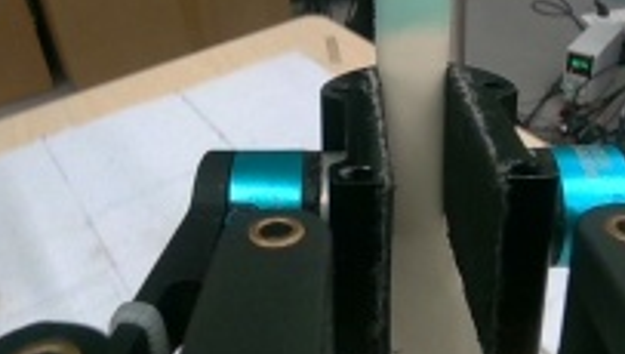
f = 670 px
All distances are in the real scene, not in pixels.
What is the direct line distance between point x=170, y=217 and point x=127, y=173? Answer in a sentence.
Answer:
The distance is about 74 mm.
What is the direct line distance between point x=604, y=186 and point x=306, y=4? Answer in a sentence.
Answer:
The distance is about 2405 mm.
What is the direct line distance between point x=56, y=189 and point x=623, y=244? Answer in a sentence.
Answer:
The distance is about 540 mm.
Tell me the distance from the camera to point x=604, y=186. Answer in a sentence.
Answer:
It's roughly 73 mm from the lens.
